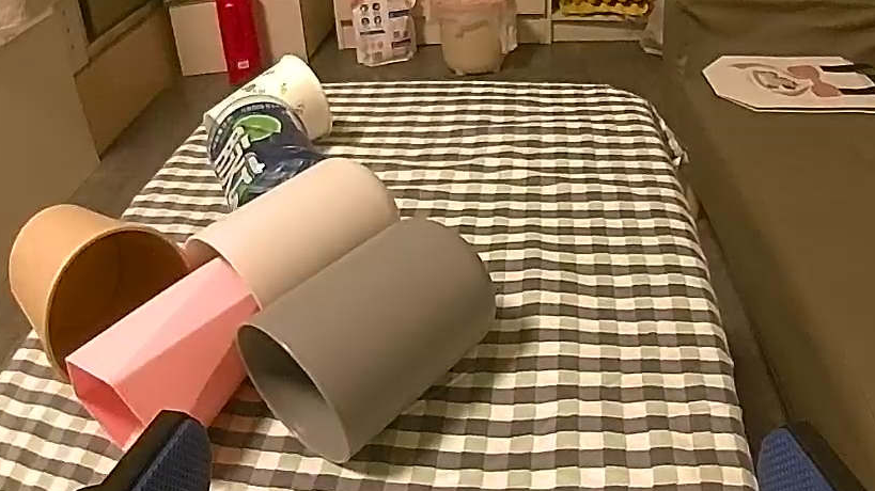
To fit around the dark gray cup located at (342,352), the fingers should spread 3 in.
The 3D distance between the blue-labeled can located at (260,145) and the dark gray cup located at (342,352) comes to 7 in.
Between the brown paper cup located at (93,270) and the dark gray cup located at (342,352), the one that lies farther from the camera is the brown paper cup.
